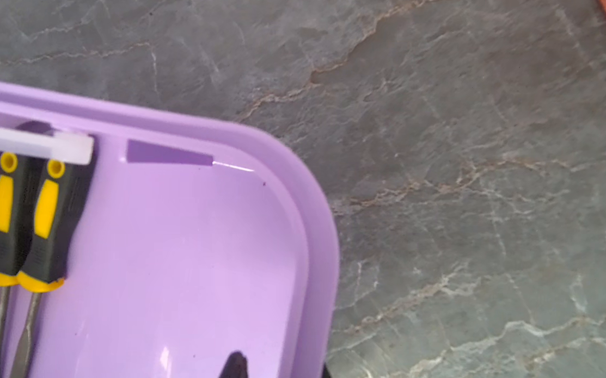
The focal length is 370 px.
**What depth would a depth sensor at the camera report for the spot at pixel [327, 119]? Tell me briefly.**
It's about 5.7 inches away.

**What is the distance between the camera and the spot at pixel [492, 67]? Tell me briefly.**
5.4 inches, roughly.

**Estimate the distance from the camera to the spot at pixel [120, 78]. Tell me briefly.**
Maybe 6.0 inches.

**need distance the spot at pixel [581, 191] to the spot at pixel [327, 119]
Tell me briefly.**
My estimate is 3.5 inches.

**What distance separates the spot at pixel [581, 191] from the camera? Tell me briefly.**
The camera is 5.3 inches from the spot at pixel [581, 191].

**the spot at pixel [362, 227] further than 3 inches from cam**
yes

